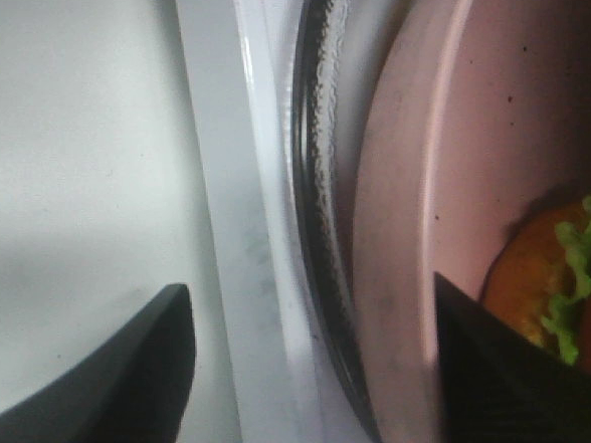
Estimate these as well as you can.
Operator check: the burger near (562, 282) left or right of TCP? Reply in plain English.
To reach the burger near (562, 282), the hand has to go right.
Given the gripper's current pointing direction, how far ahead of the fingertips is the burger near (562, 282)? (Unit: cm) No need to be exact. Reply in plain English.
For the fingertips to be even with the burger near (562, 282), the arm must advance 3 centimeters.
